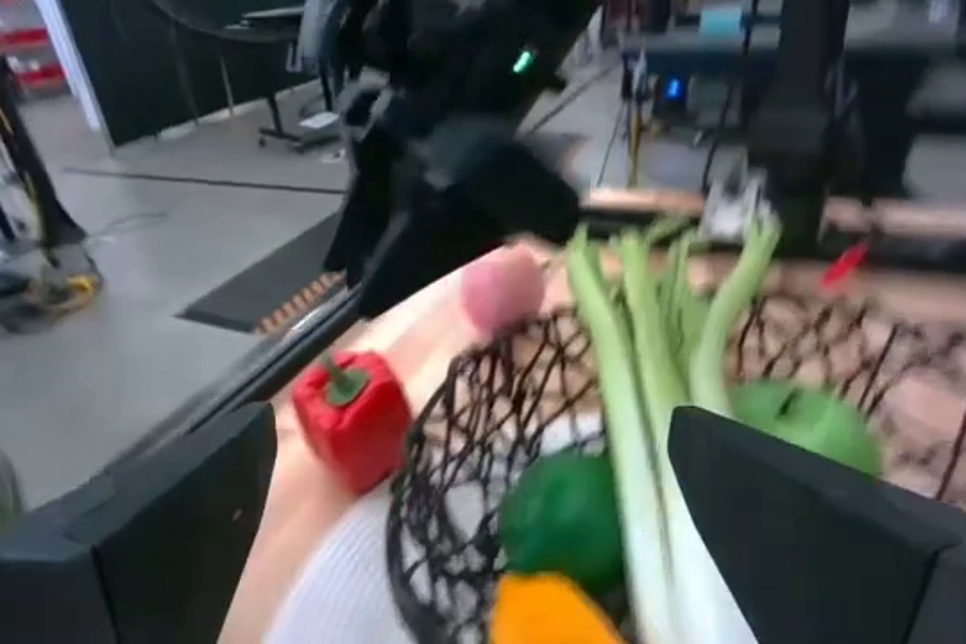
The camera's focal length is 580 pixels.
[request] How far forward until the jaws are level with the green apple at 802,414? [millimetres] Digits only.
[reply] 147
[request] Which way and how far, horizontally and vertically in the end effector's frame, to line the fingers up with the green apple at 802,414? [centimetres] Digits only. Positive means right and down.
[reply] 17.0, 7.7
